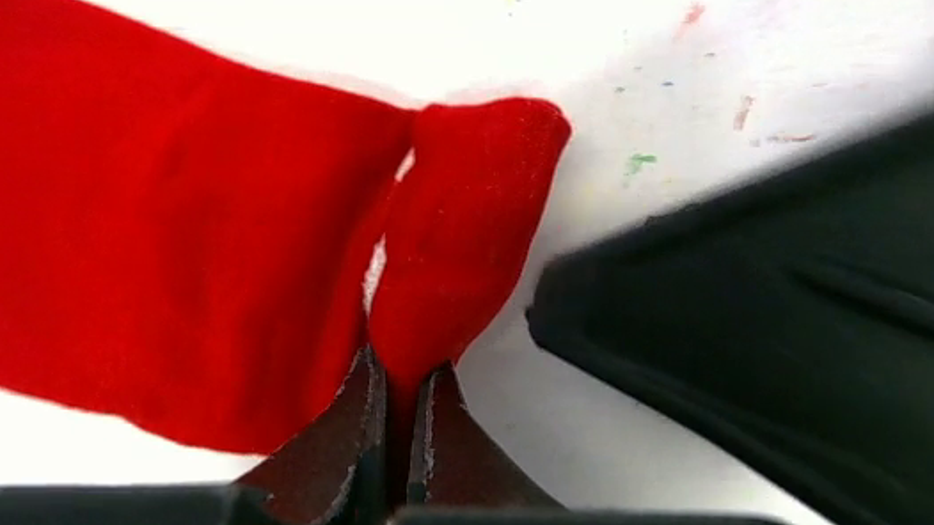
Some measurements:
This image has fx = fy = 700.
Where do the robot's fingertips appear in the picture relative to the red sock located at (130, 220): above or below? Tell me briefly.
In the picture, the robot's fingertips are below the red sock located at (130, 220).

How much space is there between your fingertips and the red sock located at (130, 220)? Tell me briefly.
Right now, the red sock located at (130, 220) is 6.9cm from the gripper tips.

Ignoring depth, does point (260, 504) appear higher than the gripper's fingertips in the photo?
No.

